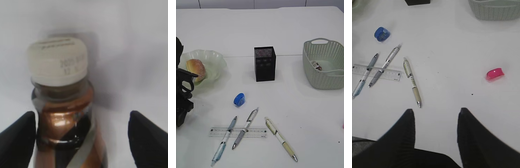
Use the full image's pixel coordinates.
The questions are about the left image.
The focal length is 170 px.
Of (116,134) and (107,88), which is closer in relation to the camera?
(107,88)

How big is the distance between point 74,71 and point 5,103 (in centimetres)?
8.9

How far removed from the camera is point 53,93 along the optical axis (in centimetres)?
9.6

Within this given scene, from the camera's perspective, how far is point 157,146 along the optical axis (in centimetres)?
8.3

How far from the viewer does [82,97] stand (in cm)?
10.1

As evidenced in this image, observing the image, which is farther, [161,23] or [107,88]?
[107,88]

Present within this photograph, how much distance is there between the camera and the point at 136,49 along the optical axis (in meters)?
0.110

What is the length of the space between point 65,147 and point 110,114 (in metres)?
0.055

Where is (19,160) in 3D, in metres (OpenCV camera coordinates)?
(-0.034, 0.041, 0.093)

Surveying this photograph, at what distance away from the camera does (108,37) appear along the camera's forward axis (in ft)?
0.354

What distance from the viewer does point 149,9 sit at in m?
0.096

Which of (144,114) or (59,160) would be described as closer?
(59,160)

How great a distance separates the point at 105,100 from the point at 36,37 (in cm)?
7.0

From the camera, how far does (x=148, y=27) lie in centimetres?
10.2

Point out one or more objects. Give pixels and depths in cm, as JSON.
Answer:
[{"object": "coffee", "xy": [63, 116], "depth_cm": 9.7}]

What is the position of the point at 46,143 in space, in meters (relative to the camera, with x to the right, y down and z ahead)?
(-0.022, 0.036, 0.105)

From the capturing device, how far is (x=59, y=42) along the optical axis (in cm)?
9.5

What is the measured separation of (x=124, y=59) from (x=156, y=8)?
0.035 m
